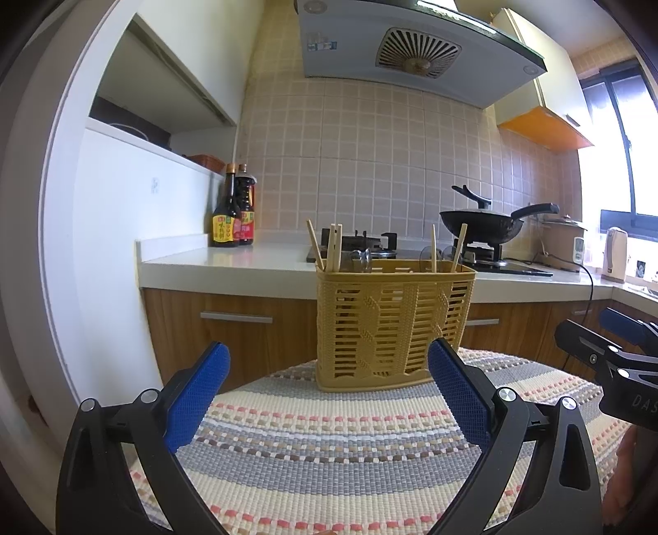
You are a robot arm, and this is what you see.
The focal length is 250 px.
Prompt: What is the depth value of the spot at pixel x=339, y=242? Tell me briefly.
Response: The depth is 224 millimetres.

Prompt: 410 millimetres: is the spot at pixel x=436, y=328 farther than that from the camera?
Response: No.

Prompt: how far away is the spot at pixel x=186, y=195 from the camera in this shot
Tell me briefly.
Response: It's 594 millimetres away.

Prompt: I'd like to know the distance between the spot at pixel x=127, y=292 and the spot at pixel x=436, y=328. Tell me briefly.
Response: It comes to 522 millimetres.

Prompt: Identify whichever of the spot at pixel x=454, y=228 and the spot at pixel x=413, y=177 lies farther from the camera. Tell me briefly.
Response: The spot at pixel x=413, y=177 is the more distant one.

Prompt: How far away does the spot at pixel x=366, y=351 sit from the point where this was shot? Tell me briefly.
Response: It's 266 millimetres away.

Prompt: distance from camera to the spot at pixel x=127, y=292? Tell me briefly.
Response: About 370 millimetres from the camera.

